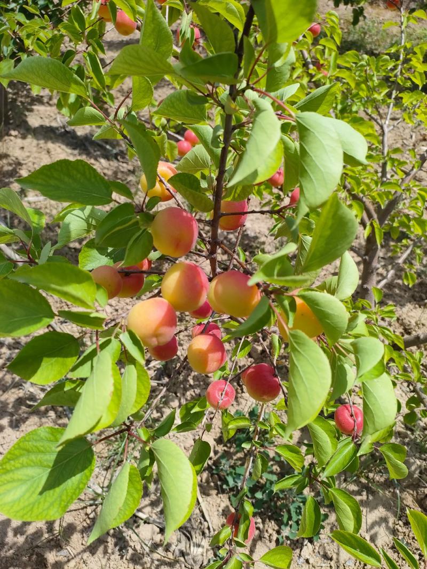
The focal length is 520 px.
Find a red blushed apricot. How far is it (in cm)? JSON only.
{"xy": [232, 294], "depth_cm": 41.5}
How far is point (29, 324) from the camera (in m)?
0.387
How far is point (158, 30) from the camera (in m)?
0.403
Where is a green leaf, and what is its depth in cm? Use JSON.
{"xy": [306, 380], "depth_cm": 35.5}
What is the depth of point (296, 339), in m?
0.371
